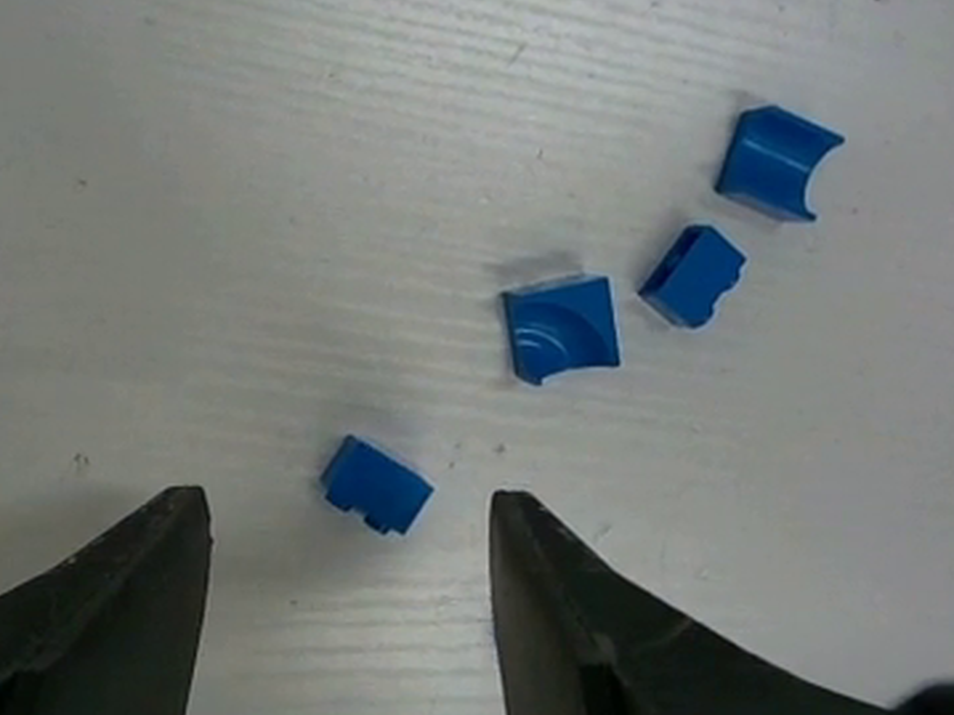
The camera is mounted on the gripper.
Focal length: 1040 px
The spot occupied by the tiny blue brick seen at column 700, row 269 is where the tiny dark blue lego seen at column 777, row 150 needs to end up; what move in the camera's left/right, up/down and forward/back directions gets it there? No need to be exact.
1 cm to the left, 2 cm down, 0 cm back

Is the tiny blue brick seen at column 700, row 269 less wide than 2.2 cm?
Yes

